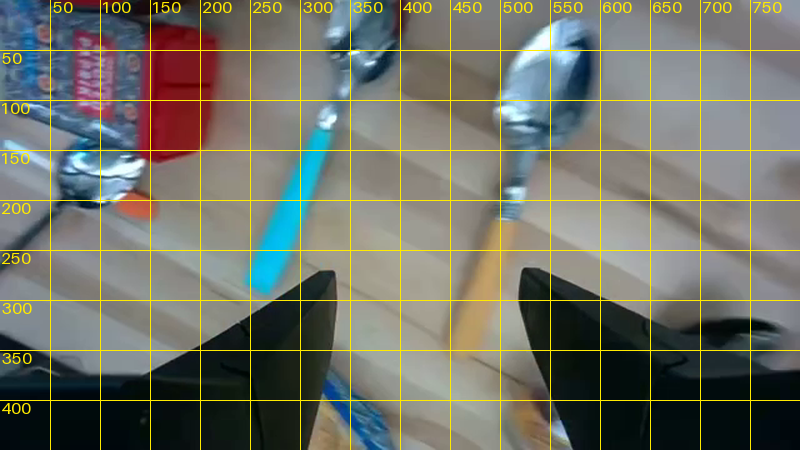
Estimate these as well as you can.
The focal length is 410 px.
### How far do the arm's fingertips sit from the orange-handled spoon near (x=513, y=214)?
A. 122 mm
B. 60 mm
A

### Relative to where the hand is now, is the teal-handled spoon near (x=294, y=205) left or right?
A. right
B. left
B

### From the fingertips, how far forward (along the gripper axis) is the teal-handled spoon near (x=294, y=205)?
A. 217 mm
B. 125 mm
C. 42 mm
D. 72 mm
B

